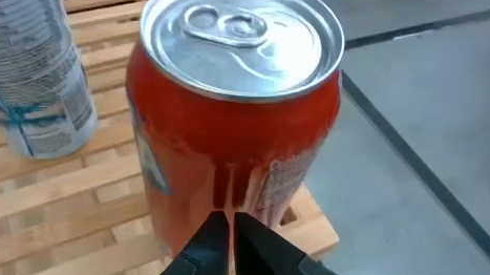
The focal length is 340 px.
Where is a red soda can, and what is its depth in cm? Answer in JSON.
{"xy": [233, 73], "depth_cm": 8.3}
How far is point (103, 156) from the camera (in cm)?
21.6
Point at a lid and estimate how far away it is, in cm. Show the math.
Location: (245, 41)
Edges: (143, 43), (343, 43)
Size in pixels = 343 - 143 = 200 px
Actual size ~ 5.3 cm
Distance from the camera = focal length * actual size / size in pixels = 340 * 5.3 / 200 = 9.0 cm
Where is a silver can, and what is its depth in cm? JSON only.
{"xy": [30, 85], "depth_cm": 15.8}
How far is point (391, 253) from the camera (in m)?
1.241
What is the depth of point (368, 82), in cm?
175.0
